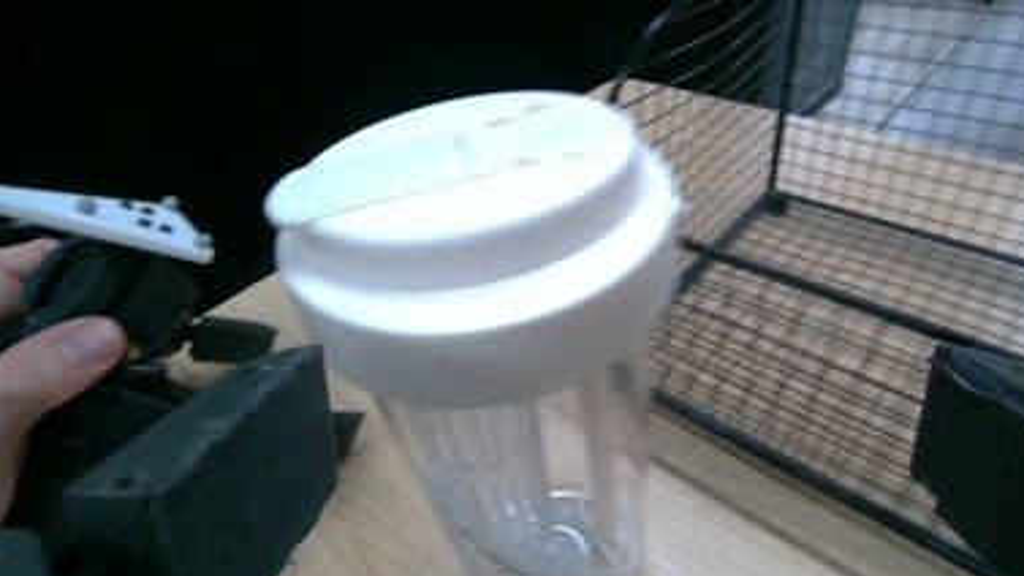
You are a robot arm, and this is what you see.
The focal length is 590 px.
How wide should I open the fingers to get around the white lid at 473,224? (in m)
About 0.078 m.
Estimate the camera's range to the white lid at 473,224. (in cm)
About 10.3 cm.
